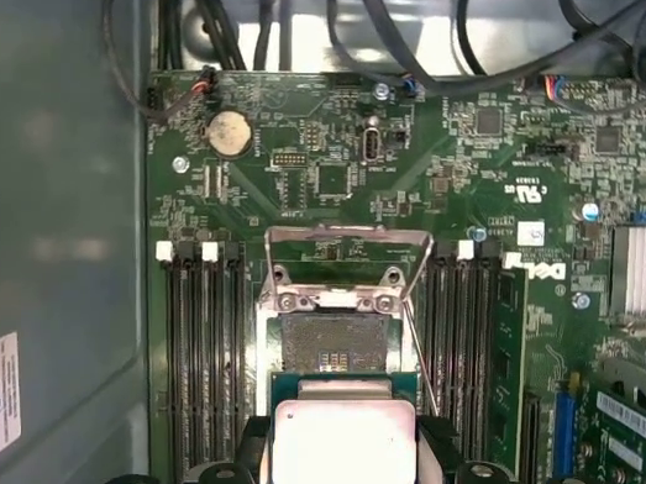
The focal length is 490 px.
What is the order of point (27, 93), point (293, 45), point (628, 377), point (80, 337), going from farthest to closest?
point (293, 45) > point (628, 377) > point (80, 337) > point (27, 93)

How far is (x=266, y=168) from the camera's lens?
0.234 m

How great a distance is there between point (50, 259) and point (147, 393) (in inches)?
4.44

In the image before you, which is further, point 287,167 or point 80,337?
point 287,167

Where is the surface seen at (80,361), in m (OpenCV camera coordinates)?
(-0.087, 0.043, 0.173)

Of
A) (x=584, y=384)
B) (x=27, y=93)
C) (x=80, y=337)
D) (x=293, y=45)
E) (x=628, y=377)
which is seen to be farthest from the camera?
(x=293, y=45)

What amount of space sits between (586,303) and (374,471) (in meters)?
0.152

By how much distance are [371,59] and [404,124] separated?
0.039m

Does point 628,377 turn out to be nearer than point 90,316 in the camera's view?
No

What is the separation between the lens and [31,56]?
0.461 ft

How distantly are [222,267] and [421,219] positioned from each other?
98mm

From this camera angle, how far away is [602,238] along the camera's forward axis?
0.240 meters

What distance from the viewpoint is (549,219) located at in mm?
239

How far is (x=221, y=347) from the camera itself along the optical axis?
23.6 cm

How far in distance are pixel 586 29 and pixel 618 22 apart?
12 mm

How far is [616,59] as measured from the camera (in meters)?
0.247

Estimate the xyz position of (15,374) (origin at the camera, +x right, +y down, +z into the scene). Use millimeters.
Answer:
(-86, 37, 133)

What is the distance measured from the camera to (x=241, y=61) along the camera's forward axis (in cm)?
24.2

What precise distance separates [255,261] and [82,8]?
12.4 centimetres

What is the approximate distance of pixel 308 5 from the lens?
24.5 cm

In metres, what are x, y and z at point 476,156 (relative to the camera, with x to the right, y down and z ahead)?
(0.074, -0.041, 0.237)

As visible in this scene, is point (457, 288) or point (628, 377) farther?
point (457, 288)

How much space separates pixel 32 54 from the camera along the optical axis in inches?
5.56
